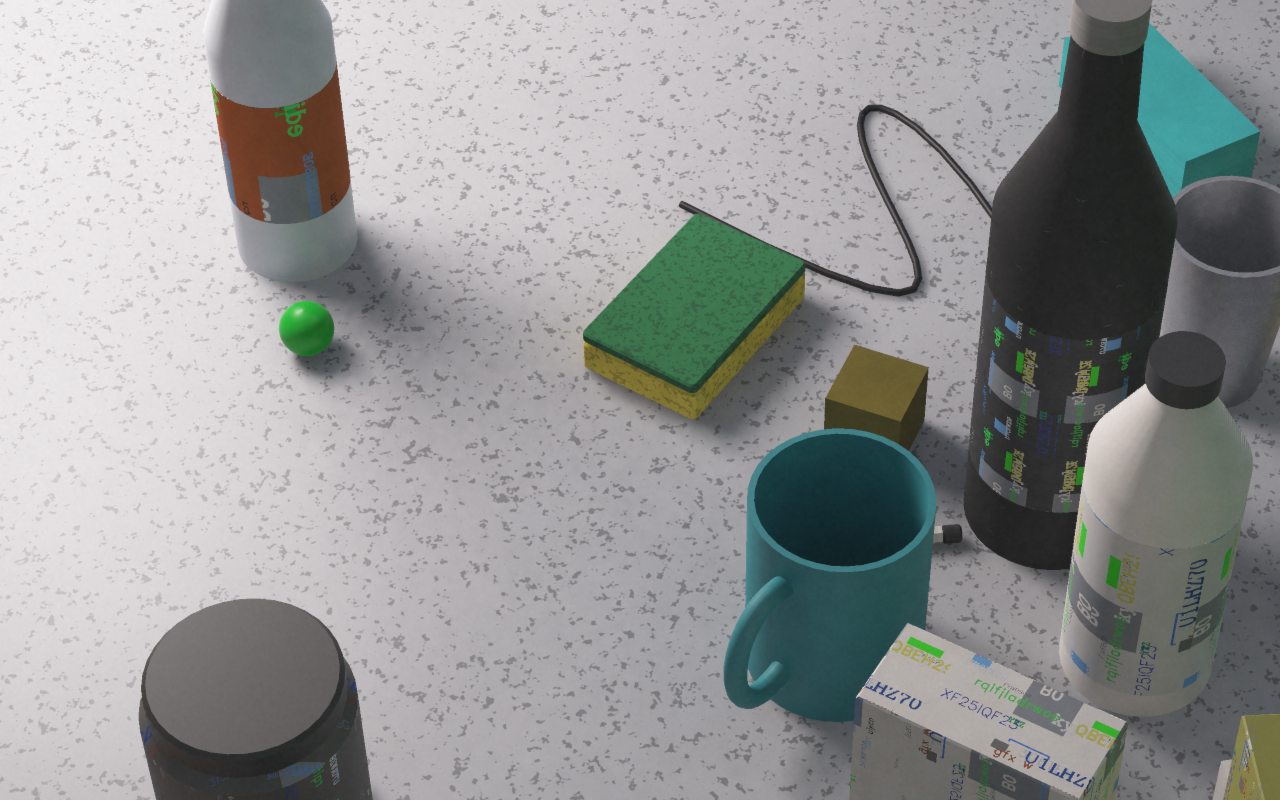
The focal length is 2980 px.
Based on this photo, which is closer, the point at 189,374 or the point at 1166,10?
the point at 189,374

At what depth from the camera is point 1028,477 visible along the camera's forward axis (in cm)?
129.7

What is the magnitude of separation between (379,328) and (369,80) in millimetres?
182

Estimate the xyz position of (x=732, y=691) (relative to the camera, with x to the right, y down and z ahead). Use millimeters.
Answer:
(38, 121, 1235)

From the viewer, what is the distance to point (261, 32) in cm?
135.9

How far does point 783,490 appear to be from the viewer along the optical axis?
50.17 inches

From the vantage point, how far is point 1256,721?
1079 mm

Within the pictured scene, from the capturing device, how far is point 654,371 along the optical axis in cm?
139.4

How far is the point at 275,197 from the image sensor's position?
4.683ft

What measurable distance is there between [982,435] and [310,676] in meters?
0.322

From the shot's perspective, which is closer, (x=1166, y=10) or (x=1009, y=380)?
(x=1009, y=380)

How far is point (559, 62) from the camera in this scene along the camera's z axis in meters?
1.577

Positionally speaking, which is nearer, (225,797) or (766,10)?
(225,797)

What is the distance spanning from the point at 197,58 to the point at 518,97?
0.575ft

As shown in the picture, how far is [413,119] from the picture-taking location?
1.549 metres

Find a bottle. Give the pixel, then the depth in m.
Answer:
[1156, 535], 1.195 m

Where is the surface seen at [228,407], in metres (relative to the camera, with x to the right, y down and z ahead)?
(-0.195, 0.004, 1.414)

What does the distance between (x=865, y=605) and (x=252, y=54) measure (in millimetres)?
389
